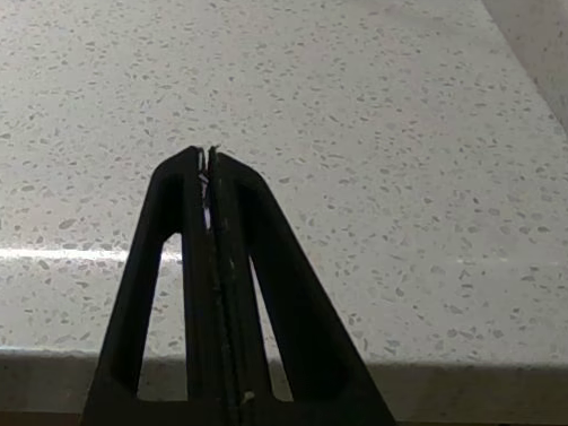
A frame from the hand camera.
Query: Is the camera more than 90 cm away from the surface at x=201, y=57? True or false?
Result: False.
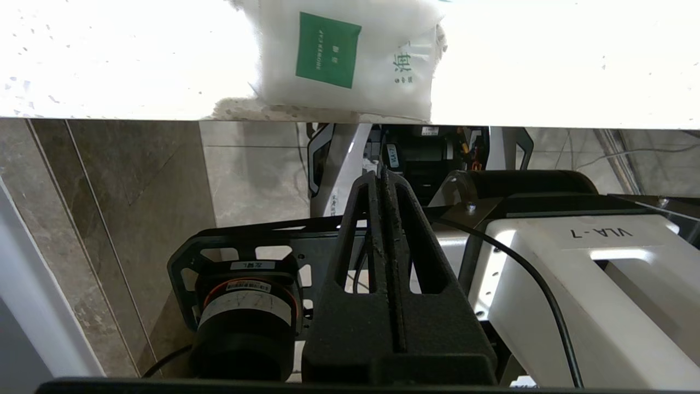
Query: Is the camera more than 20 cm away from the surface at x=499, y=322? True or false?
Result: True.
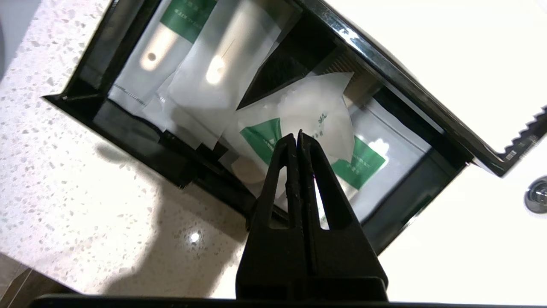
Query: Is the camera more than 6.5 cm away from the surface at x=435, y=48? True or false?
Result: True.
